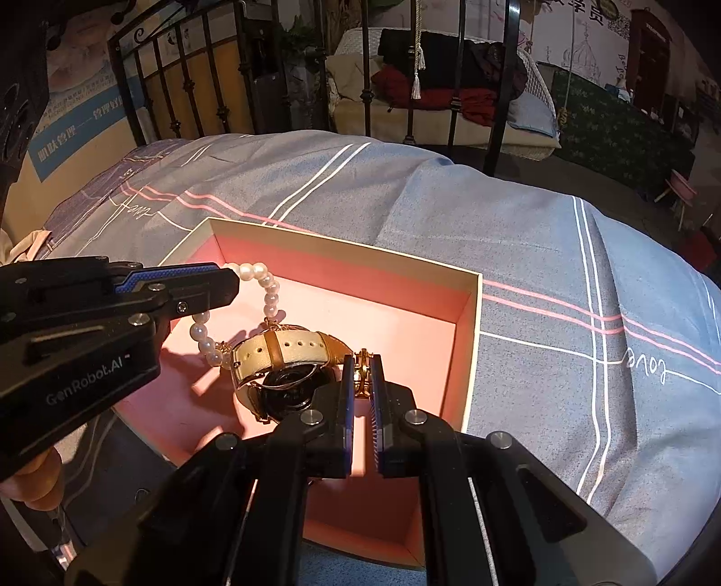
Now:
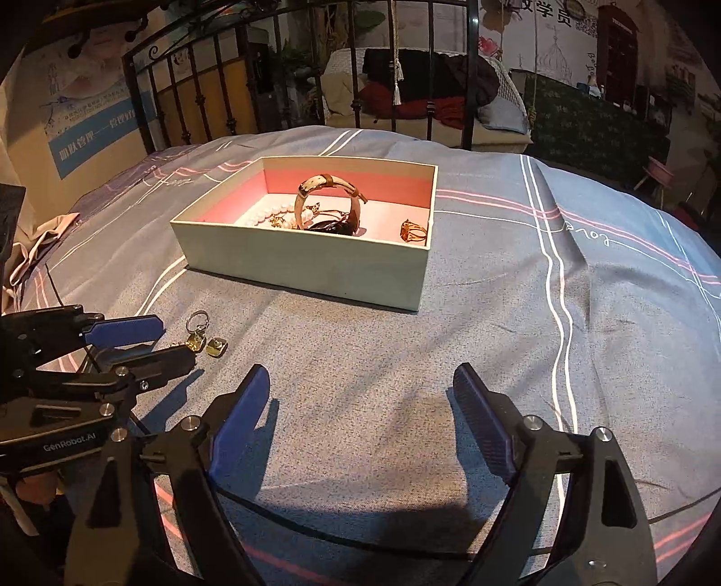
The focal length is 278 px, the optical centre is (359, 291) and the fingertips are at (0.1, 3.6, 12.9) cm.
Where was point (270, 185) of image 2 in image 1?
[226, 255]
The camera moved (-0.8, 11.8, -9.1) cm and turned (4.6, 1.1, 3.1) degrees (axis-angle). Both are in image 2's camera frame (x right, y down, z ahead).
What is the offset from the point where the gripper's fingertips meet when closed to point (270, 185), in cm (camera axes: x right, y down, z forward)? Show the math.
In image 1: (226, 255)
Lens distortion: too large to triangulate
Estimated depth: about 30.2 cm
Right of the camera: about -10.6 cm
Down from the camera: about -12.7 cm
From the fingertips = (right, down, depth) - fingertips = (-10.6, -12.7, 30.2) - (0.1, 3.6, 12.9) = (-10.7, -16.3, 17.3) cm
Would the fingertips close on that exact spot? no
